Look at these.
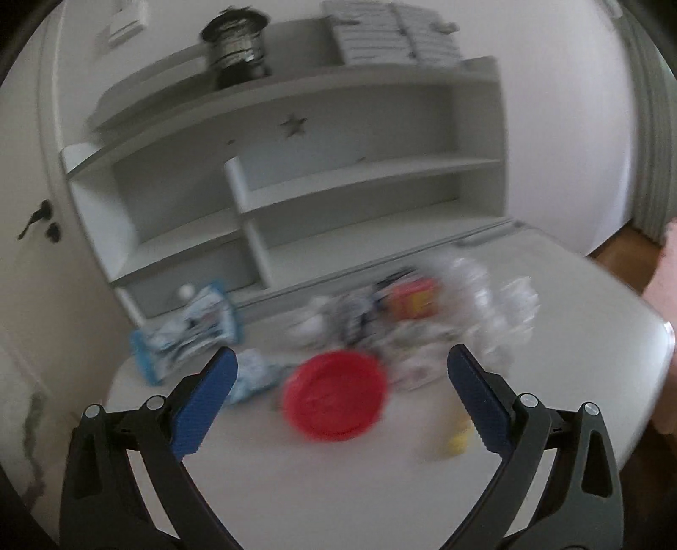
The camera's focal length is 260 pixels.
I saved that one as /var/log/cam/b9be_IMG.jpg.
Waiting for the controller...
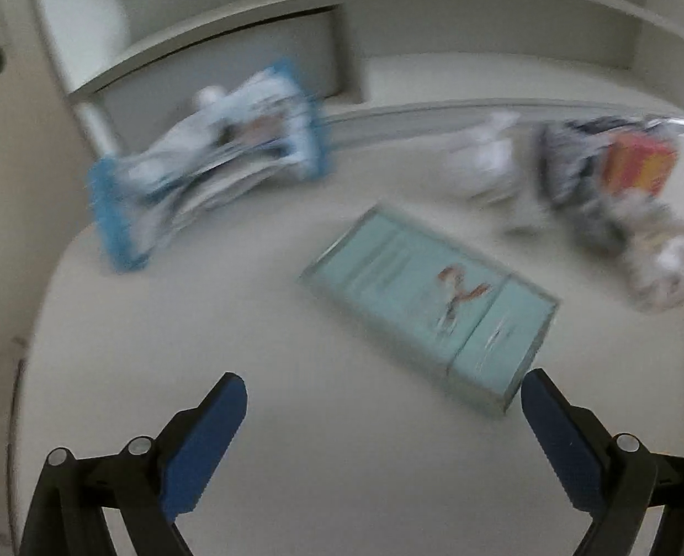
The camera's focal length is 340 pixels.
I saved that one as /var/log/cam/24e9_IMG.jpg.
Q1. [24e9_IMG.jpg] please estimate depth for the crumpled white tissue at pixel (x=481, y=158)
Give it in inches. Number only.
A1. 5.8

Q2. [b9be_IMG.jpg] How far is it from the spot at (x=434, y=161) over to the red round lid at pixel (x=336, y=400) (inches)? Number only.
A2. 16.4

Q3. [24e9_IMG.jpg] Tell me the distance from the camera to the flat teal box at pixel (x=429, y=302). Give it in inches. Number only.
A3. 5.2

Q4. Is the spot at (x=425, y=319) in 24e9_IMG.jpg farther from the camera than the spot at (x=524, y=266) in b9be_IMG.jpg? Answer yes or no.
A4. no

